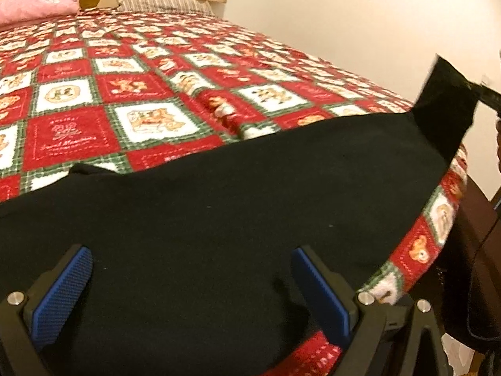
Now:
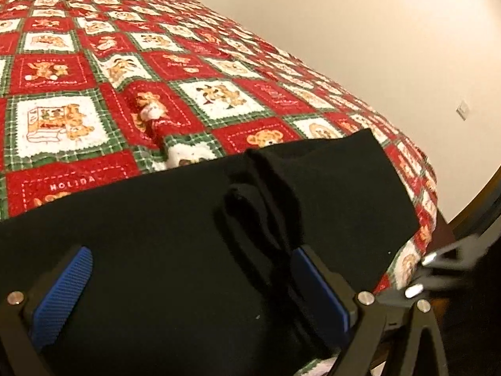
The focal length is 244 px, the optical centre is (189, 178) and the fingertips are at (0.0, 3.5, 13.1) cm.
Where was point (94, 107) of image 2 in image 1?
[179, 109]
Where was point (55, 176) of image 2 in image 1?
[167, 152]
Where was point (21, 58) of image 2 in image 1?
[101, 78]
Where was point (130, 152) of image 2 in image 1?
[217, 136]
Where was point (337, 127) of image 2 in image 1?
[366, 110]
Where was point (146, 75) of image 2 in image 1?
[210, 86]
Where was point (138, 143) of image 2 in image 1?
[222, 130]
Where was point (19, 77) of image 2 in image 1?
[106, 91]
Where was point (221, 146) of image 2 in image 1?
[281, 128]
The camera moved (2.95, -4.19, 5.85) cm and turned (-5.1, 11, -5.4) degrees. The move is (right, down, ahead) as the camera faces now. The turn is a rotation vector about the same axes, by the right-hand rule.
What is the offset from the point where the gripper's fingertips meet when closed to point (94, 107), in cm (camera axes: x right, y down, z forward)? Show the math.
Same point in image 1: (179, 109)
Lens distortion: too large to triangulate
Depth by eye ≈ 19.4 cm
Right of the camera ≈ -8.3 cm
Down from the camera ≈ -6.2 cm
From the fingertips = (right, down, depth) - fingertips = (-8.3, -6.2, 19.4) - (0.0, 3.5, 13.1) = (-8.3, -9.7, 6.3) cm
Between the fingers? no
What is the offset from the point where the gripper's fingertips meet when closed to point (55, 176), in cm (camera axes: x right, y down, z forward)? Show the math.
Same point in image 1: (167, 152)
Lens distortion: too large to triangulate
Depth by eye ≈ 13.7 cm
Right of the camera ≈ -8.5 cm
Down from the camera ≈ -0.1 cm
From the fingertips = (right, down, depth) - fingertips = (-8.5, -0.1, 13.7) - (0.0, 3.5, 13.1) = (-8.5, -3.6, 0.6) cm
Between the fingers? no
